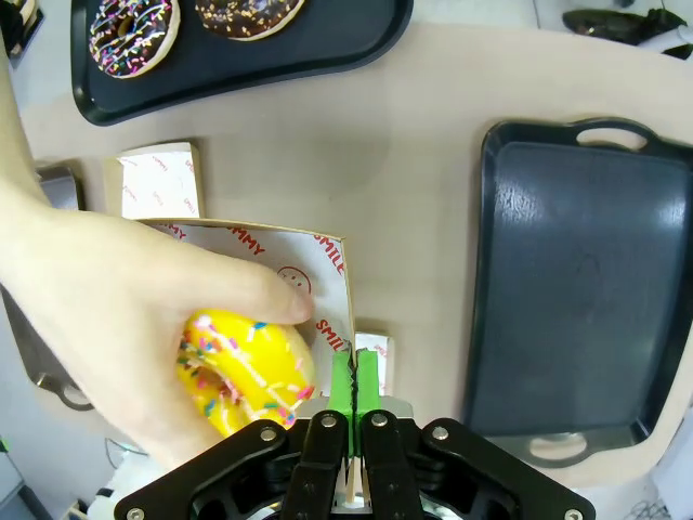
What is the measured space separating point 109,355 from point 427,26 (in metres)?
0.373

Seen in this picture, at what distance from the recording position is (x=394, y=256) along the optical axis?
1.310ft

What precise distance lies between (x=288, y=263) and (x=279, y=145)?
257 mm

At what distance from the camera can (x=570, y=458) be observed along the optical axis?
40.9 centimetres

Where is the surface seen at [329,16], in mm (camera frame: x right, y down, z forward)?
(-18, -249, 331)

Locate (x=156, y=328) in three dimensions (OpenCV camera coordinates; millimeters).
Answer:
(-72, 23, 135)

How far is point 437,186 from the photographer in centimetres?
37.0

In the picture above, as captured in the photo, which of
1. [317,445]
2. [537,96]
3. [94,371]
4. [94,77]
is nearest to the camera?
[317,445]

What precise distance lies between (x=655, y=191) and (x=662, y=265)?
8.7 centimetres

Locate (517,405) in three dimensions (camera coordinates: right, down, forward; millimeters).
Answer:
(205, 165, 423)

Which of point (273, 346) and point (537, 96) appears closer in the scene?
point (273, 346)

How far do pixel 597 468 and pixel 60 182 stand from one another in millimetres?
881

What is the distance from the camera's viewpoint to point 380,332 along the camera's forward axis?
1.404ft

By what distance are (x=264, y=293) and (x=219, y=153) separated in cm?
30.3

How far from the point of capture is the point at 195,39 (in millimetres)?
358

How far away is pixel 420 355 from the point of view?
0.429 m

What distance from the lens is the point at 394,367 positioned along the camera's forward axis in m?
0.438

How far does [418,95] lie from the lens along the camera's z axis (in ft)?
1.139

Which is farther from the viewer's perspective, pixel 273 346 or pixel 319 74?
pixel 319 74

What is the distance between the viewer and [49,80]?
40.4 cm

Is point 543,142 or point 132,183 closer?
point 543,142

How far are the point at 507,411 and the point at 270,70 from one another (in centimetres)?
47.0

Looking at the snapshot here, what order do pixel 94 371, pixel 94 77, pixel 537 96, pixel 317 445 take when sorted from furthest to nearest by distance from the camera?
pixel 94 77 > pixel 537 96 > pixel 94 371 > pixel 317 445
